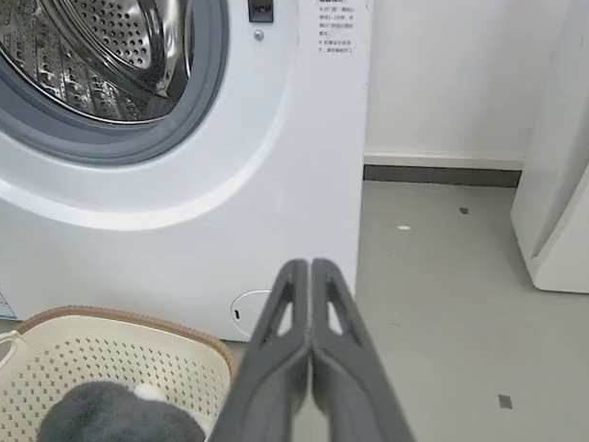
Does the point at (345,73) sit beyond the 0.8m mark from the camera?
No
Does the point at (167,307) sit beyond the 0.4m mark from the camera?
Yes
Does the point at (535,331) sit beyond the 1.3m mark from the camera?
No
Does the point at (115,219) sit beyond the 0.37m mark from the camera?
Yes
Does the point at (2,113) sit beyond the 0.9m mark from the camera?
No
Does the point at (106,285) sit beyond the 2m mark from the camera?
No
